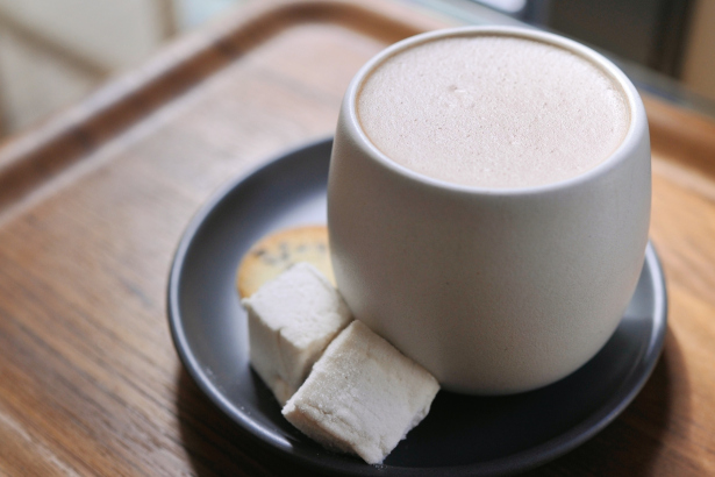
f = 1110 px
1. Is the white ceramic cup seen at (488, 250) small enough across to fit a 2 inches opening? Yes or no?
no
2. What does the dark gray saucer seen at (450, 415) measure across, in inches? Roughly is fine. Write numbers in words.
five inches
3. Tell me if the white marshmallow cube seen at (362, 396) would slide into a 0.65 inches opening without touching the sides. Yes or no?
no
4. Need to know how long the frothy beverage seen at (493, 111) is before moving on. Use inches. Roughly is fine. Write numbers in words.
three inches
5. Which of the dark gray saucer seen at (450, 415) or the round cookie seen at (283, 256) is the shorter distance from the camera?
the dark gray saucer
